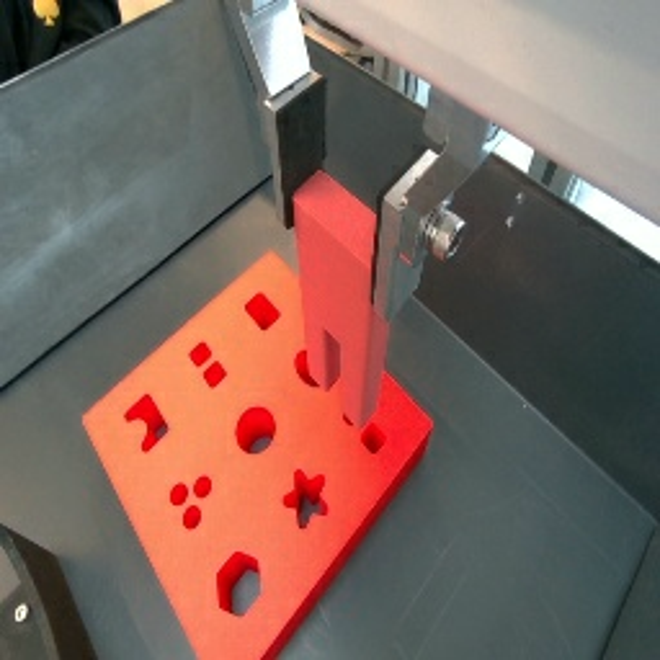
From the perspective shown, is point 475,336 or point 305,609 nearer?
point 305,609

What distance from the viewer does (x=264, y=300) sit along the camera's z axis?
0.43 metres

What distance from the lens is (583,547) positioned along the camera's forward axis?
0.35 meters

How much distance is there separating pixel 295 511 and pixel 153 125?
410 millimetres

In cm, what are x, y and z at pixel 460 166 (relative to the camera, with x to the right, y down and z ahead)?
(3.6, -3.2, 10.5)

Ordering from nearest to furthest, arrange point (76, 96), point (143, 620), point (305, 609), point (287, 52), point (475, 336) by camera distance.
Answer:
point (287, 52) → point (305, 609) → point (143, 620) → point (475, 336) → point (76, 96)

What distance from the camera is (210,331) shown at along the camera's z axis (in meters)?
0.41

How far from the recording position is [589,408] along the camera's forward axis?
0.37 meters

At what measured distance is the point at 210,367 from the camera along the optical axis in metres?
0.39

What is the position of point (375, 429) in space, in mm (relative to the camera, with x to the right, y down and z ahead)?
(47, 66, 357)

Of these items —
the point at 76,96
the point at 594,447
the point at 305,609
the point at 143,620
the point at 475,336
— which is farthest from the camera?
the point at 76,96

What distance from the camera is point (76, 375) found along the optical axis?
1.456 ft

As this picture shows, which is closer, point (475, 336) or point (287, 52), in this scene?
point (287, 52)

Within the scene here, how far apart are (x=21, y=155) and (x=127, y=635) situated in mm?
401

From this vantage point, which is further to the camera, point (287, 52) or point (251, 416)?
point (251, 416)

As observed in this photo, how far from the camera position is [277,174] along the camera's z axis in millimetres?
140

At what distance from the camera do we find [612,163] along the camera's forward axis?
6.1 centimetres

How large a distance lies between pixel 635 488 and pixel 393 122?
1.120 ft

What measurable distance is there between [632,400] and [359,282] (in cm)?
31.8

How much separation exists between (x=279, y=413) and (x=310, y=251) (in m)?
0.23

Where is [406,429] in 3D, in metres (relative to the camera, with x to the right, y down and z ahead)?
(0.073, 0.065, 0.352)

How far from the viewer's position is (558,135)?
2.56 inches

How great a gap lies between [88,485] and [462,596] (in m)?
0.35
